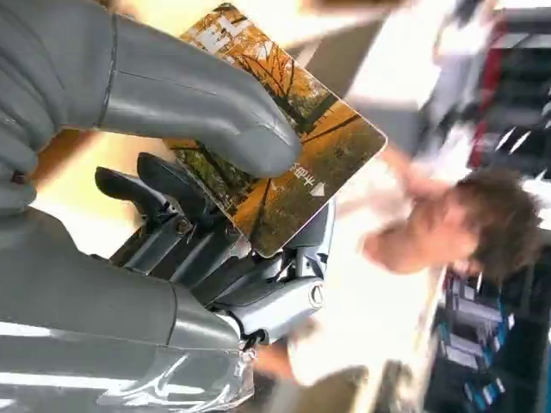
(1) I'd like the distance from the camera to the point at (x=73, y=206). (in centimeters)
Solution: It's roughly 44.6cm from the lens.
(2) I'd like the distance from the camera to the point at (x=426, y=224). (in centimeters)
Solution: It's roughly 76.3cm from the lens.
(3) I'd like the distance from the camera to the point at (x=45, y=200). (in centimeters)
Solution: It's roughly 41.6cm from the lens.
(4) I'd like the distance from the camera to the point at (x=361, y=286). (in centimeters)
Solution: It's roughly 89.4cm from the lens.
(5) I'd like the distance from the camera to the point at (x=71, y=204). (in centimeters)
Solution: It's roughly 44.3cm from the lens.
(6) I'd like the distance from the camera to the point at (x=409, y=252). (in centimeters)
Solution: It's roughly 80.3cm from the lens.
